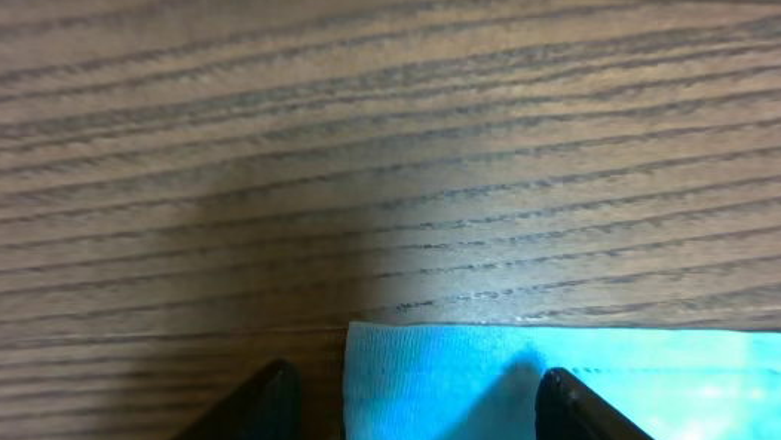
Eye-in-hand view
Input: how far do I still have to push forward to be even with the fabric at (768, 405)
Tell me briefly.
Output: 0.9 cm more.
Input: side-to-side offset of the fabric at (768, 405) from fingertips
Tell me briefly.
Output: It comes to 8.1 cm right.
